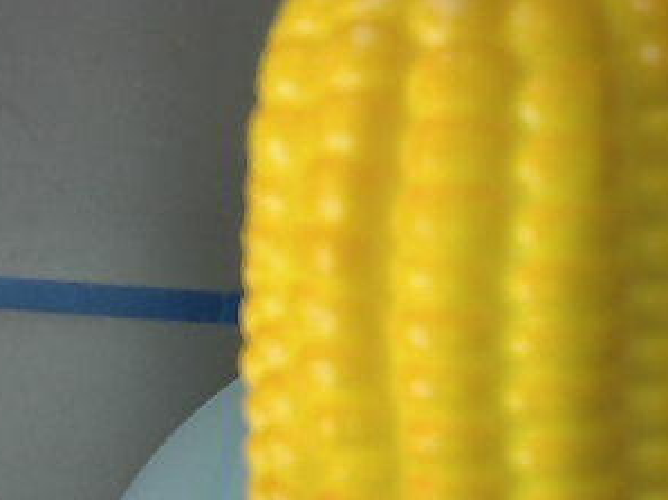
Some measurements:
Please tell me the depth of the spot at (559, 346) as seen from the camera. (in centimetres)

7.8

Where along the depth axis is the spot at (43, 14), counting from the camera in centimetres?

30.5

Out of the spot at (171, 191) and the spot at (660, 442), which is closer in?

spot at (660, 442)

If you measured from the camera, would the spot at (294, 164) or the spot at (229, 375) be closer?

spot at (294, 164)

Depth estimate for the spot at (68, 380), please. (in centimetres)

32.0

